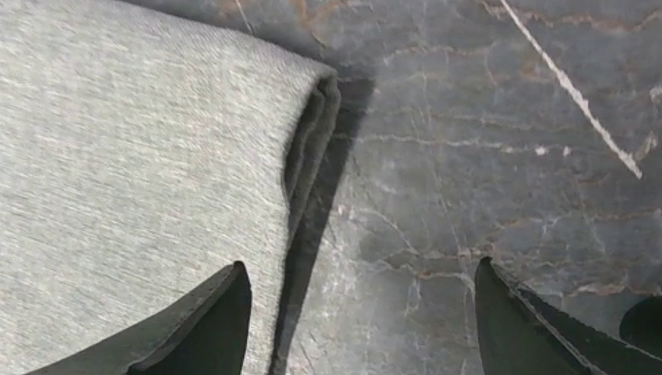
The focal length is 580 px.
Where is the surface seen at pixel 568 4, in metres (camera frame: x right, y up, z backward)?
(0.069, 0.052, -0.164)

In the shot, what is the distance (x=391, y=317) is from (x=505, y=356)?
0.246ft

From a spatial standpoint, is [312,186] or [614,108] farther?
[312,186]

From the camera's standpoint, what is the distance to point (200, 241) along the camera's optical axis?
0.21 m

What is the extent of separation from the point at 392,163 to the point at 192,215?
74 mm

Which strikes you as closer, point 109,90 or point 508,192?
point 508,192

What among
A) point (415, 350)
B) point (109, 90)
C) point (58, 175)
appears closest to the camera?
point (415, 350)

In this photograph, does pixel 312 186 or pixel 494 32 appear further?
pixel 312 186

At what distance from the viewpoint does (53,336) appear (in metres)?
0.23

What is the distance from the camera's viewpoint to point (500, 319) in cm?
11.7

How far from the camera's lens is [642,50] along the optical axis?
0.16m

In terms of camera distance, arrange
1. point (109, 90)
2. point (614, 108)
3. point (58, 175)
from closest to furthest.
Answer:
point (614, 108) → point (109, 90) → point (58, 175)

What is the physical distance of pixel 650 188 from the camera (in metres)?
0.16

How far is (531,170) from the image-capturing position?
0.17 metres

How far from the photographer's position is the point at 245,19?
0.667 ft

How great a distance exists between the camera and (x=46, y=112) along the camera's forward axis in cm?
22.8

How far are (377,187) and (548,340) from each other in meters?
0.10

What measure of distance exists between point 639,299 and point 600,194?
3.2 centimetres

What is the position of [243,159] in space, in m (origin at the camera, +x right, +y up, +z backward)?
(-0.028, 0.009, -0.190)

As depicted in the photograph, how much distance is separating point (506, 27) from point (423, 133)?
0.04m

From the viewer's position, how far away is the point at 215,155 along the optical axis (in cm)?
20.0

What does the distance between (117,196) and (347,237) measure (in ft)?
0.30

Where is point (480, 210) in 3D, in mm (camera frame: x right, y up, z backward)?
(46, -7, -174)
